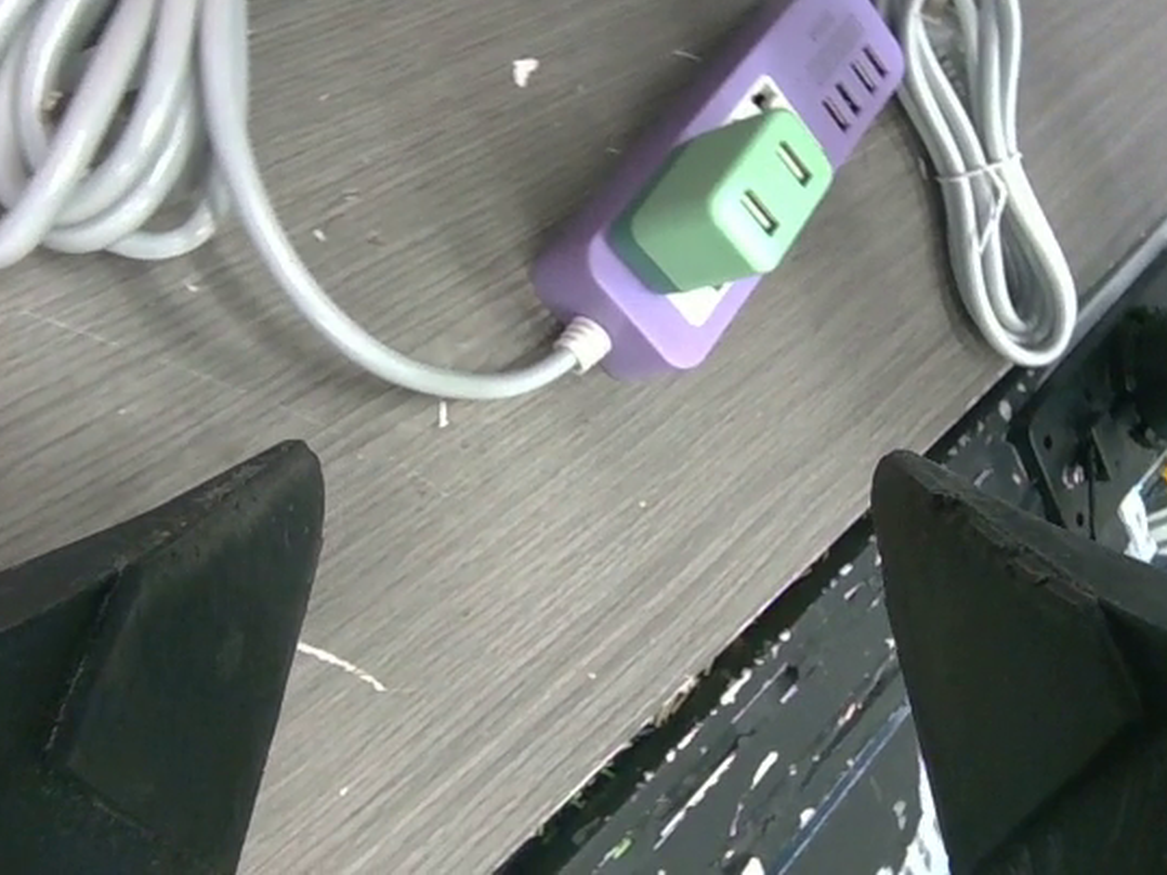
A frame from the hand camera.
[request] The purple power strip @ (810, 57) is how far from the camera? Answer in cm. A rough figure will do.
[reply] 30 cm.
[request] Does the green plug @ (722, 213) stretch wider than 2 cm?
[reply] Yes.
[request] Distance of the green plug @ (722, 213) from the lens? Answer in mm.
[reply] 218 mm.
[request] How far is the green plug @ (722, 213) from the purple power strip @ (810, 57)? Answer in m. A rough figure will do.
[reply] 0.12 m.
